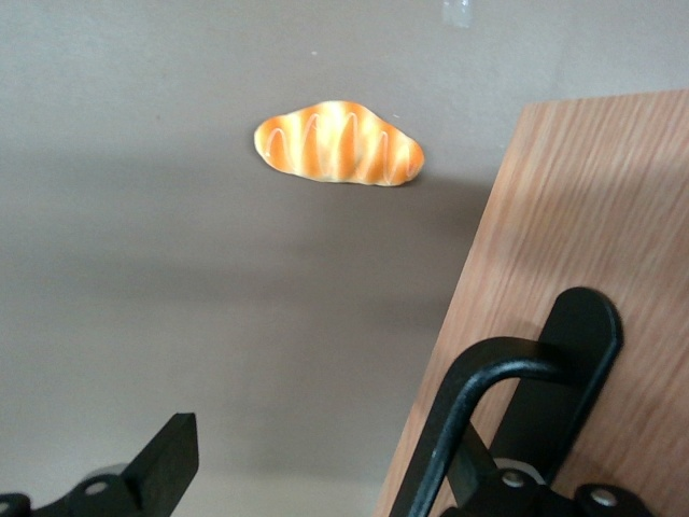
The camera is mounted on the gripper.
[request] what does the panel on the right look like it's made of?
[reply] It looks like wood or a wood-grain laminate.
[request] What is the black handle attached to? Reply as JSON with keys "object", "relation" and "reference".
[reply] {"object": "black handle", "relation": "on", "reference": "wood-grain panel"}
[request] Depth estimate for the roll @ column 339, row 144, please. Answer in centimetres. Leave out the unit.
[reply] 32
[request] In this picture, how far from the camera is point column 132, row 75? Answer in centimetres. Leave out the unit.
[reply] 32
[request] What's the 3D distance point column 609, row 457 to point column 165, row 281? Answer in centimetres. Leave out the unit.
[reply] 36
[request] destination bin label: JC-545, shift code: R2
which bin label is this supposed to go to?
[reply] The destination bin label is JC-545.
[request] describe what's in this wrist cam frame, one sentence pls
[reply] A toy-looking bread loaf sits on a plain grey surface, with a wood-grain panel carrying a black handle at the right and black gripper parts at the bottom edge.
